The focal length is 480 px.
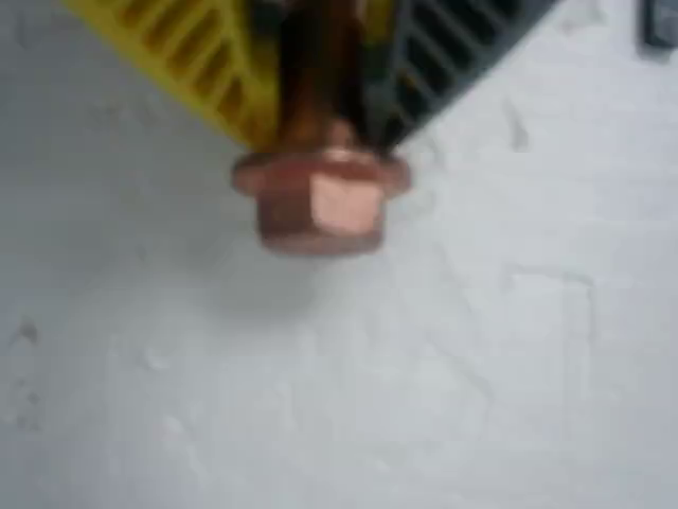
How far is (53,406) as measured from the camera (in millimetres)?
125

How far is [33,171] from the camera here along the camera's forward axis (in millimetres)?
130

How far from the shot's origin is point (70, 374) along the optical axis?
0.125 meters

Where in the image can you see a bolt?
[320,203]

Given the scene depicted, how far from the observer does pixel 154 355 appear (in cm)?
12.6

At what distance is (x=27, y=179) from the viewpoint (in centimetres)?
13.0
